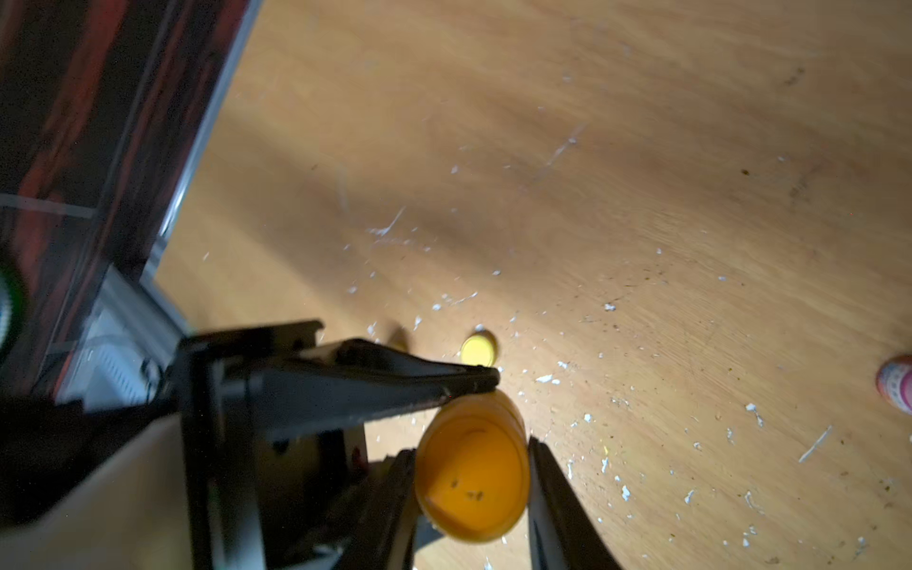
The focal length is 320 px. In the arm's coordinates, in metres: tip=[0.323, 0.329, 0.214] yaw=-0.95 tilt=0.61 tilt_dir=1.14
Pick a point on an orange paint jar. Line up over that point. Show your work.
Orange paint jar: pixel (473, 476)
Going straight down, the gripper lands at: (463, 464)
Gap right in the picture ≈ 0.007 m
Gap up in the picture ≈ 0.003 m
Picture right, in the arm's axes = (cos(yaw), sin(yaw)) = (cos(-0.95), sin(-0.95)) = (0.582, -0.813)
Picture up, in the arm's axes = (-sin(yaw), cos(yaw)) = (0.813, 0.582)
Move = gap right × picture right + gap up × picture up = 0.007 × (0.582, -0.813) + 0.003 × (0.813, 0.582) = (0.007, -0.004) m
Target = tip + move = (0.323, 0.329) + (0.007, -0.004) = (0.330, 0.325) m
Length of the move = √(0.007² + (-0.004)²) = 0.008 m
Lined up before moving (within 0.02 m)? 0.008 < 0.02, so yes
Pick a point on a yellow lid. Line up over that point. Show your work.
Yellow lid: pixel (479, 351)
Going straight down, the gripper lands at: (463, 464)
Gap right in the picture ≈ -0.053 m (measured parallel to the ground, though from here the point appears right of the landing spot)
Gap up in the picture ≈ 0.003 m
Picture right, in the arm's axes = (cos(yaw), sin(yaw)) = (cos(-0.95), sin(-0.95)) = (0.582, -0.813)
Picture up, in the arm's axes = (-sin(yaw), cos(yaw)) = (0.813, 0.582)
Move = gap right × picture right + gap up × picture up = -0.053 × (0.582, -0.813) + 0.003 × (0.813, 0.582) = (-0.028, 0.045) m
Target = tip + move = (0.323, 0.329) + (-0.028, 0.045) = (0.295, 0.374) m
Length of the move = √((-0.028)² + 0.045²) = 0.053 m
Lined up before moving (within 0.02 m)? 0.053 ≥ 0.02, so no
